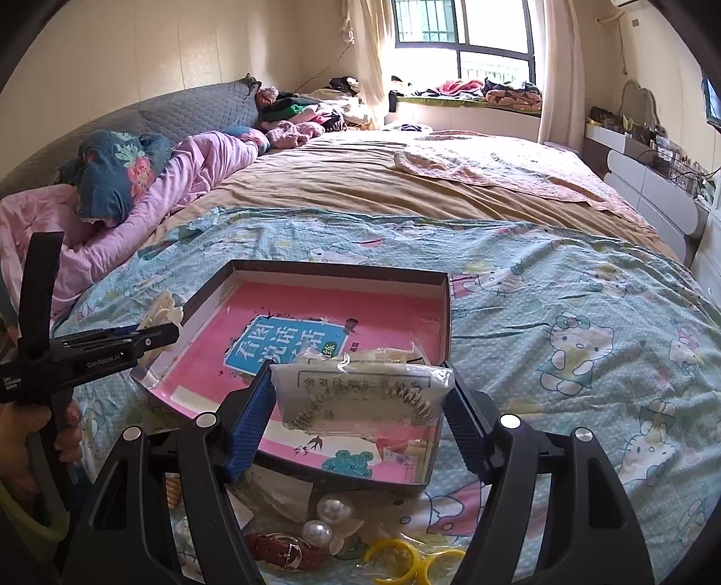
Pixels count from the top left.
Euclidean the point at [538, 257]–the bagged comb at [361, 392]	38 cm.
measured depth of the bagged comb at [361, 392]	10 cm.
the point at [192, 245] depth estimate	53 cm.
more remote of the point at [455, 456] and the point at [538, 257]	The point at [538, 257].
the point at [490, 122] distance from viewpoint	200 cm.
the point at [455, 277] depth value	35 cm.
